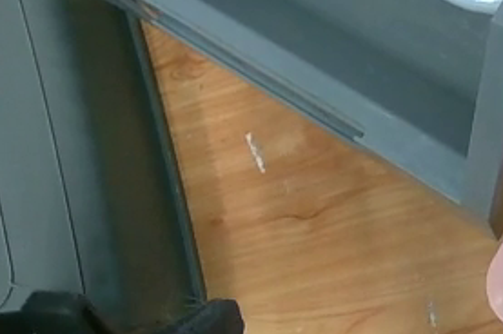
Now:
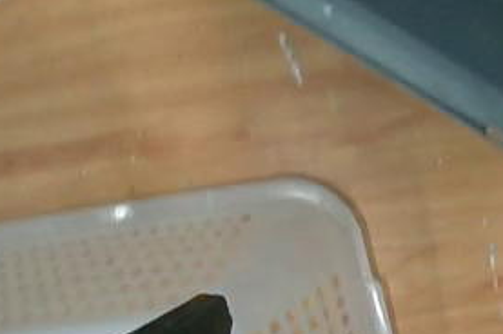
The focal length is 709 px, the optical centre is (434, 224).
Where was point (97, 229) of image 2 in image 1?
hidden
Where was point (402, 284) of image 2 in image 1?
out of view
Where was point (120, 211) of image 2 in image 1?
hidden
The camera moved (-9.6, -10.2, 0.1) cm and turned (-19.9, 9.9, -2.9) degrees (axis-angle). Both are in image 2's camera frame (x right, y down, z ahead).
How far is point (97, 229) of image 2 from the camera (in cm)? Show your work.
Match in image 1: hidden, so can't triangulate
Estimated depth ≈ 39.1 cm
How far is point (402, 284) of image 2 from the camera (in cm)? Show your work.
Match in image 1: out of view, so can't triangulate
Estimated depth ≈ 37.8 cm
